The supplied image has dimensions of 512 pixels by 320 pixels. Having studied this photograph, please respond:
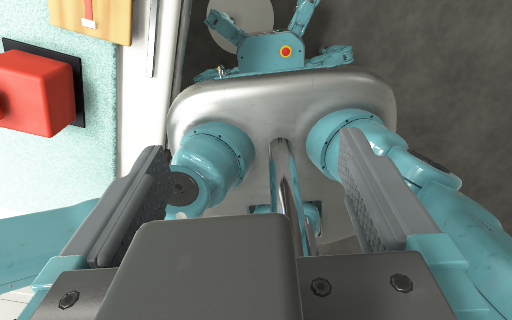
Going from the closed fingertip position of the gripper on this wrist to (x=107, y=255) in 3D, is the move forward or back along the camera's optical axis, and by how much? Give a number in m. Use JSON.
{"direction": "back", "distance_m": 0.063}

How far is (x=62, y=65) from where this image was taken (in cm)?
67.8

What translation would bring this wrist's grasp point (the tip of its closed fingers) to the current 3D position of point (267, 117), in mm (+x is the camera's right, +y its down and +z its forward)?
(25, -84, 408)

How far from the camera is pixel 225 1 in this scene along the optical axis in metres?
1.30

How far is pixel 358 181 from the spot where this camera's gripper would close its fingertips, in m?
0.06

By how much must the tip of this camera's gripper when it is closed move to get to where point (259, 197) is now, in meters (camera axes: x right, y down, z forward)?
(0.011, 0.092, 0.523)

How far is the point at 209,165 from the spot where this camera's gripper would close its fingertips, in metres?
0.35

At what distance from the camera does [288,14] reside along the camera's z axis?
1327 millimetres

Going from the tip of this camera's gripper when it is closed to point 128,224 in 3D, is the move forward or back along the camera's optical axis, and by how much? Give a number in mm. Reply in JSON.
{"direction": "back", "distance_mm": 50}

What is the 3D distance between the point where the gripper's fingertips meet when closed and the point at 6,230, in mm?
354

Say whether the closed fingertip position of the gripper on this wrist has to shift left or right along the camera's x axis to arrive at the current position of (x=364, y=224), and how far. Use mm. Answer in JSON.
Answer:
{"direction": "right", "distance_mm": 46}

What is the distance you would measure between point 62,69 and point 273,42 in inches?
29.89

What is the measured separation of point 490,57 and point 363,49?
2.103ft

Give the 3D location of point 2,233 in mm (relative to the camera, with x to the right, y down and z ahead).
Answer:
(-298, 86, 332)

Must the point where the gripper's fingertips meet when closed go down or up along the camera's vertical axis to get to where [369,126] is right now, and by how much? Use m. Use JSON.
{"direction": "up", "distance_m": 0.058}

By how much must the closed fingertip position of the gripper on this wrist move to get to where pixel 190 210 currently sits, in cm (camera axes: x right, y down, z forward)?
(-9.7, 7.8, 27.2)

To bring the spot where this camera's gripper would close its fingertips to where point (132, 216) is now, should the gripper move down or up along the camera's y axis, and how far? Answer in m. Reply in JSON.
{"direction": "down", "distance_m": 0.024}

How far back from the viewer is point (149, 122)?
0.82 meters

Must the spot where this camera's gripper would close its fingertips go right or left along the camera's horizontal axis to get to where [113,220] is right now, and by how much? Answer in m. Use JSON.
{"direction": "left", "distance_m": 0.052}

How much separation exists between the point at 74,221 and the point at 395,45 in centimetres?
152.3
